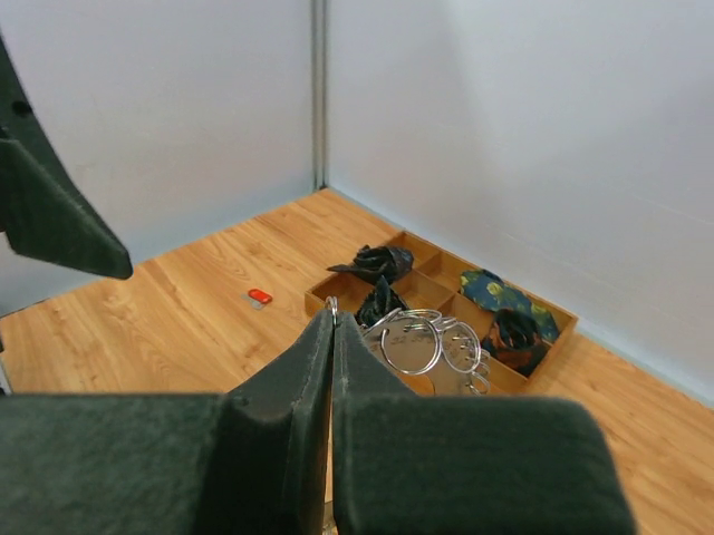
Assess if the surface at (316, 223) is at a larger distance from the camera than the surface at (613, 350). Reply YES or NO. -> YES
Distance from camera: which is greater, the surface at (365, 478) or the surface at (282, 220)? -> The surface at (282, 220)
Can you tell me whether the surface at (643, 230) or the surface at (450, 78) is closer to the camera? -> The surface at (643, 230)
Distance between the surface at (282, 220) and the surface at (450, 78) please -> 442 millimetres
